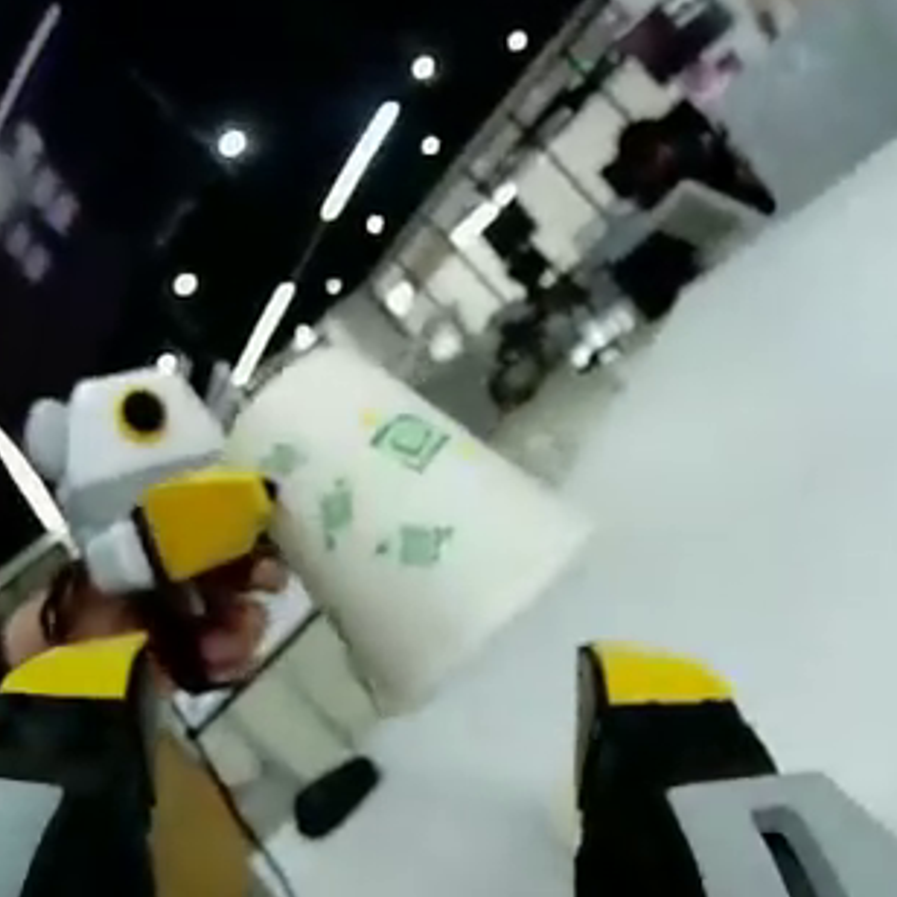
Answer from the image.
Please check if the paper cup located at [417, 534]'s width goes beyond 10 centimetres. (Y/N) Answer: N.
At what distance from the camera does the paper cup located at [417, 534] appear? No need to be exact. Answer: 13 centimetres.
